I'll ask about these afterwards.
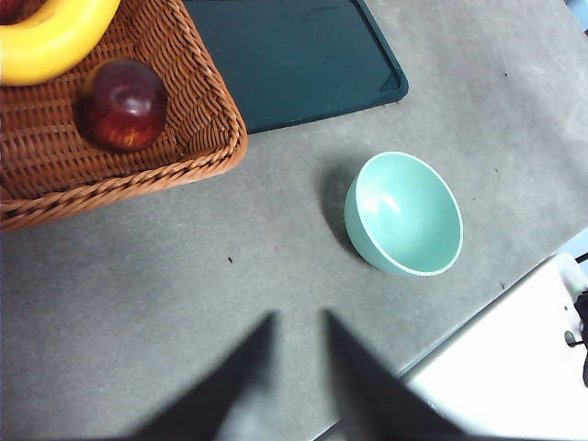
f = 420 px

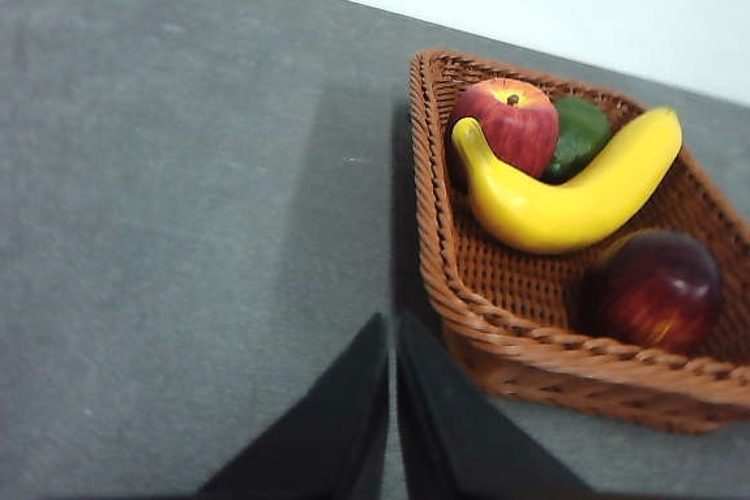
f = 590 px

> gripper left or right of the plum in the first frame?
Right.
